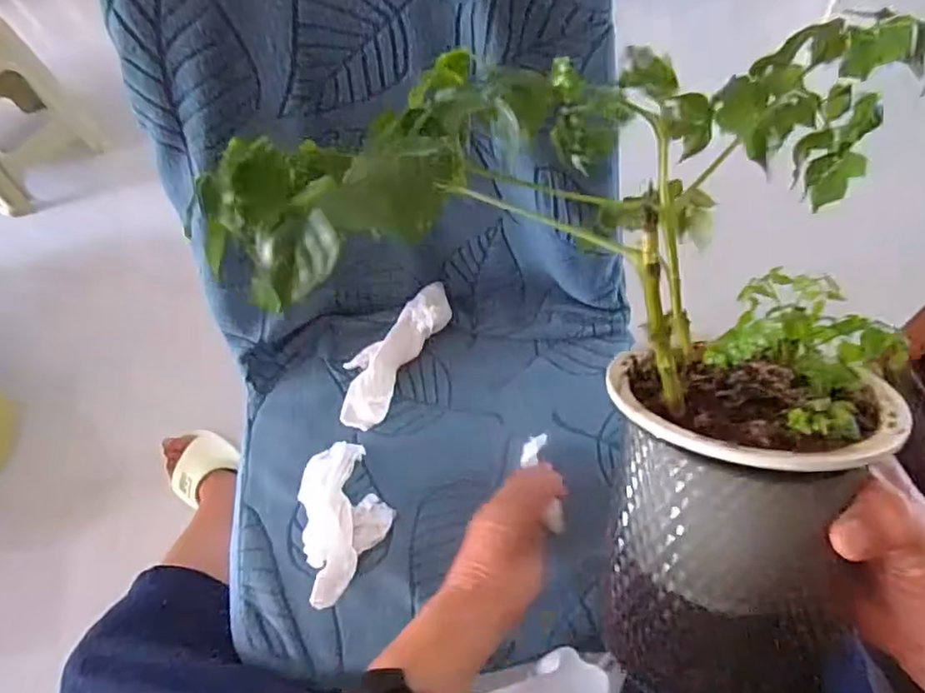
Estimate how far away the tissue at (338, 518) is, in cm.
52.7
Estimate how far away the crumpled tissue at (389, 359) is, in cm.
60.1
